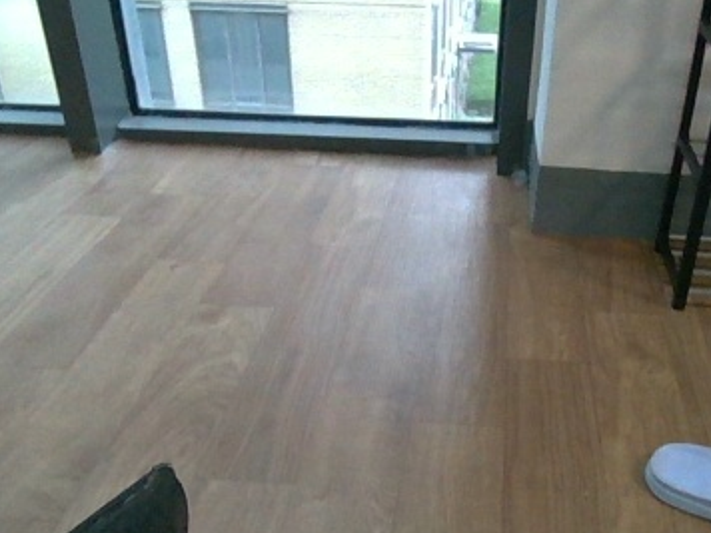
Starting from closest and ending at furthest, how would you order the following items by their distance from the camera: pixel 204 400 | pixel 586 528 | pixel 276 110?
pixel 586 528 → pixel 204 400 → pixel 276 110

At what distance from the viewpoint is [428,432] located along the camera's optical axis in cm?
85.9

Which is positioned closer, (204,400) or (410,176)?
(204,400)

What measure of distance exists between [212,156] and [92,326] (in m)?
0.599

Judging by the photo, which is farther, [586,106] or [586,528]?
[586,106]

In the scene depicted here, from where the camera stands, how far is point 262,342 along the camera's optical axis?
103.0cm

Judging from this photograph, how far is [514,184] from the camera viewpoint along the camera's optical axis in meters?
1.445

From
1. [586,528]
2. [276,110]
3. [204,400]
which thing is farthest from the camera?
[276,110]

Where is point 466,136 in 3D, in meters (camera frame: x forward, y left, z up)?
(1.577, -0.220, 0.253)

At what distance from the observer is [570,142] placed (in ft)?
4.031

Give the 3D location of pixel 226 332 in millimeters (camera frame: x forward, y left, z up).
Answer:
(1053, 165, -87)

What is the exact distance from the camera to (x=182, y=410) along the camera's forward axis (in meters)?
0.912

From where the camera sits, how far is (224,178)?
1.506 meters

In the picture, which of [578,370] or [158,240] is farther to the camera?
[158,240]

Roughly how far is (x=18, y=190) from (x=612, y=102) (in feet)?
3.367

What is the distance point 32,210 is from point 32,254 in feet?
0.546

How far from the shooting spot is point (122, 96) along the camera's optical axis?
168.7 cm

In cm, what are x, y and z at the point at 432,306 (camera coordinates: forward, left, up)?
(108.9, -10.7, -5.5)

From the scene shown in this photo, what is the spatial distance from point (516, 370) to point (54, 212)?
84.9 cm

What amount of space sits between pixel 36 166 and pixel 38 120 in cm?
21.3

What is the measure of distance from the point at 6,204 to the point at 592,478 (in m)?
1.100

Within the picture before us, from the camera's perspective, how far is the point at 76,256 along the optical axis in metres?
1.252

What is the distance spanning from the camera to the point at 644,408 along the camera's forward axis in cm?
87.6
